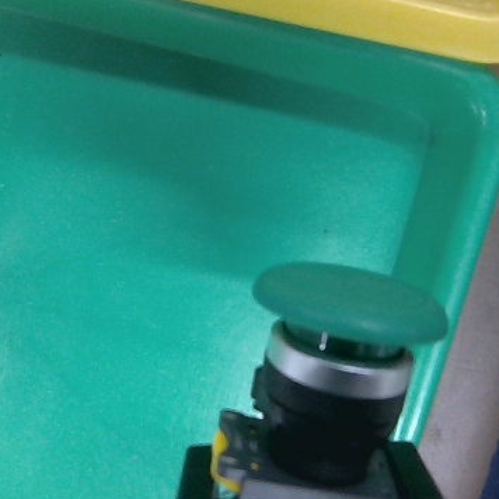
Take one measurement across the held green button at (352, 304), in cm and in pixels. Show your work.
Actual size ≈ 4.3 cm
Opposite edges: (256, 280), (447, 328)
Size in the image = sqrt((447 - 256)^2 + (328 - 280)^2) = 197 px
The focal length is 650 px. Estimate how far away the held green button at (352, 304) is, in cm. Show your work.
Depth = focal length * actual size / size in the image = 650 * 4.3 / 197 = 14.2 cm
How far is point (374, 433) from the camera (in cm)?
13.2
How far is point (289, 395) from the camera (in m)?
0.132
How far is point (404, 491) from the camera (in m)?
0.133
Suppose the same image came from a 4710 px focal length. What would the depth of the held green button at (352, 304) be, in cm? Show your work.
Depth = focal length * actual size / size in the image = 4710 * 4.3 / 197 = 102.8 cm
